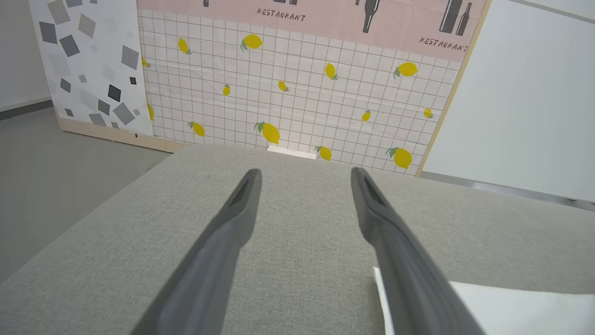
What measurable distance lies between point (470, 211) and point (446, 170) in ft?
3.003

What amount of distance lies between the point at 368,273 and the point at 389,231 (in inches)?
8.46

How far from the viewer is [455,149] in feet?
3.674

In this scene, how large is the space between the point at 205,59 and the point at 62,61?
0.709 metres

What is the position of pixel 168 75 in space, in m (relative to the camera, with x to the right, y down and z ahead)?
(-0.553, -0.354, 0.945)

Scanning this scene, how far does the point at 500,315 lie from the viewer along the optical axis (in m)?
0.226

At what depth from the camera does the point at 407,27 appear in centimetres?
78.1

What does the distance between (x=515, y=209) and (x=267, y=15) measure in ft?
2.952

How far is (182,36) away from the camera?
86.8cm

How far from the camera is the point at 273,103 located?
3.126 ft

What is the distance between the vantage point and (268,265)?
0.249 meters

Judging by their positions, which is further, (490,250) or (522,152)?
(522,152)

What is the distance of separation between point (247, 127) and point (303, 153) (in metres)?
0.278

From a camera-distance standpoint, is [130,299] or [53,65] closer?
[130,299]

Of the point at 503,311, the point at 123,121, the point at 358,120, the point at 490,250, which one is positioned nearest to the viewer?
the point at 503,311

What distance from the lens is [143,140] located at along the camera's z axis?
111.6 centimetres

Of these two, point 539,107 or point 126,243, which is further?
point 539,107

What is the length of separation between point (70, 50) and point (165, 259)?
1.258 metres

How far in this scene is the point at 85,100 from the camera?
3.443 ft

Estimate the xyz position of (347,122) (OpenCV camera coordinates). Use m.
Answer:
(0.203, -0.156, 0.952)

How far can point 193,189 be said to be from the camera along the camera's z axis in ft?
1.153

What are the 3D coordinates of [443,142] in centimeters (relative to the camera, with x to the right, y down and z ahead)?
(70.9, -8.2, 111.0)

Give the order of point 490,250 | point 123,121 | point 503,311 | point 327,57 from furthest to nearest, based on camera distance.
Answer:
point 123,121 > point 327,57 > point 490,250 > point 503,311
